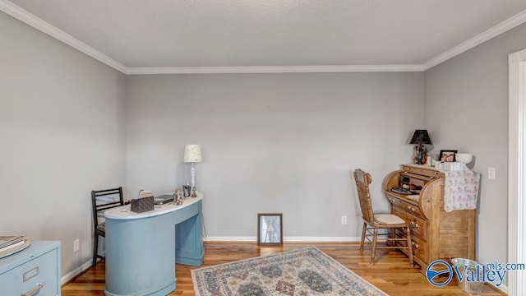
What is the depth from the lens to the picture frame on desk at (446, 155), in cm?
285.1
